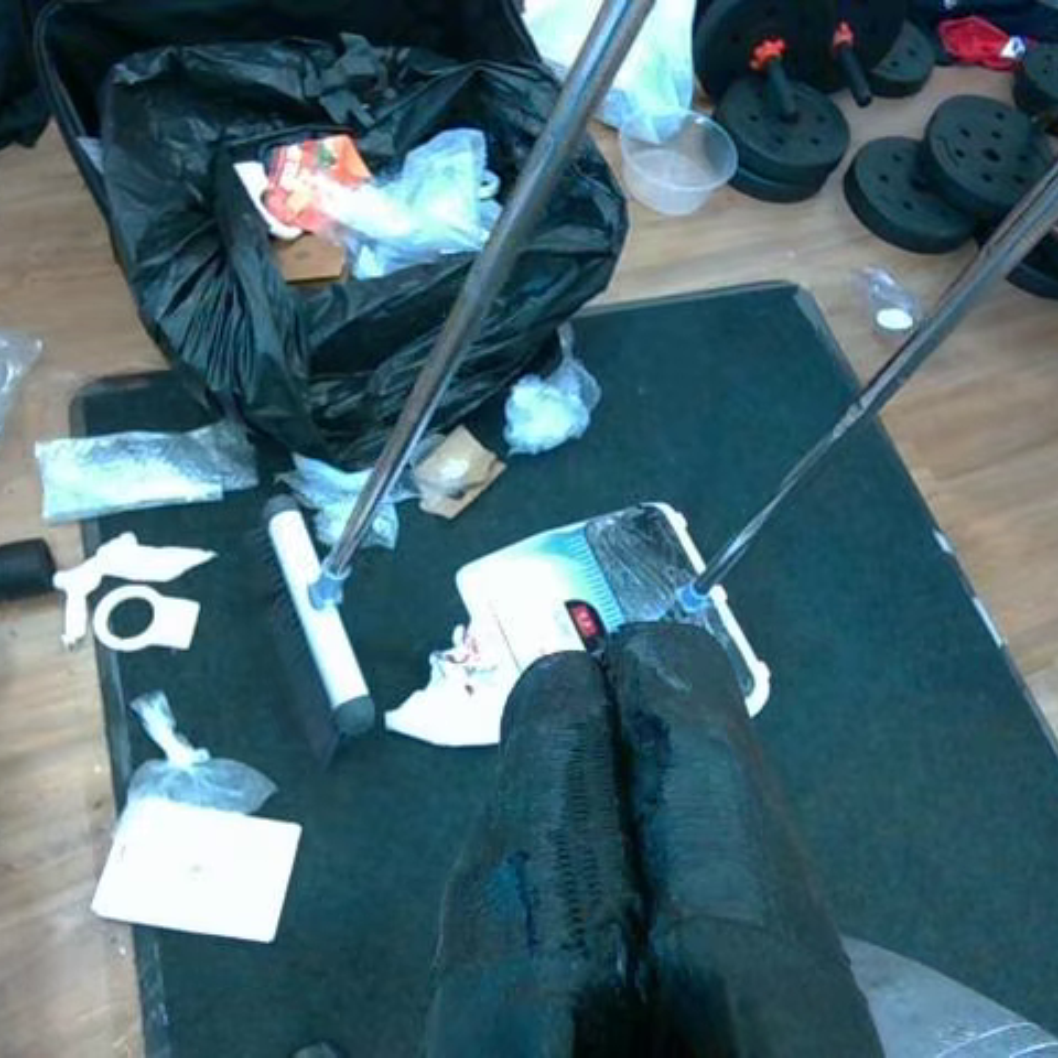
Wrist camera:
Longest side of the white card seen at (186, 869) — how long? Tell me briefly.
It measures roughly 14.5 cm.

